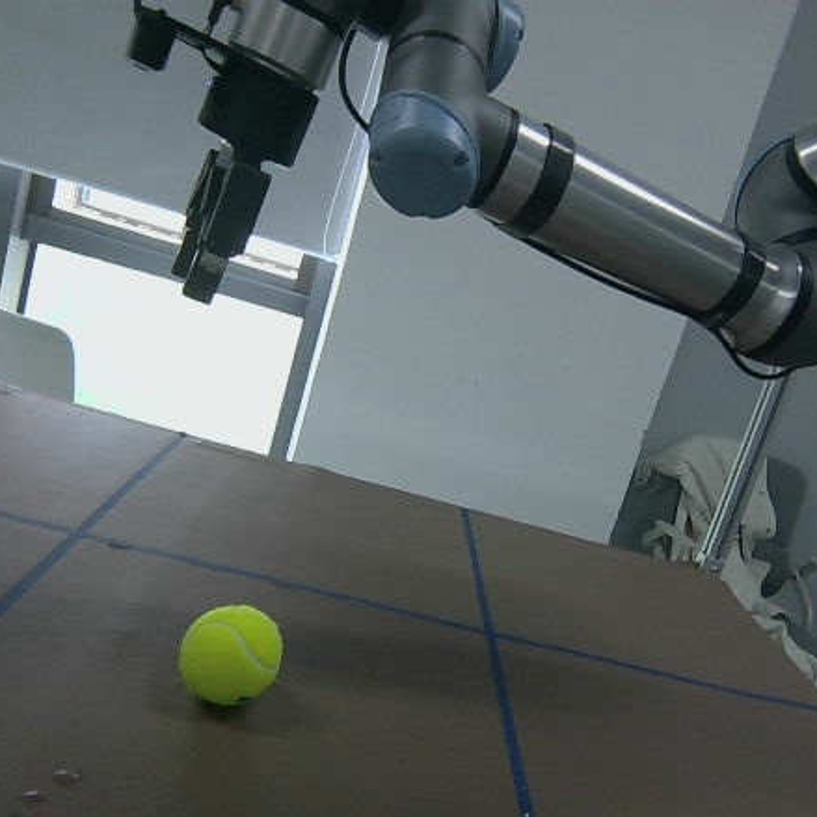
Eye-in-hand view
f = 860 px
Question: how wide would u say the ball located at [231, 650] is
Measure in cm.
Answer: roughly 6.7 centimeters

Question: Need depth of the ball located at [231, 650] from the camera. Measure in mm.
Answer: About 579 millimeters from the camera.

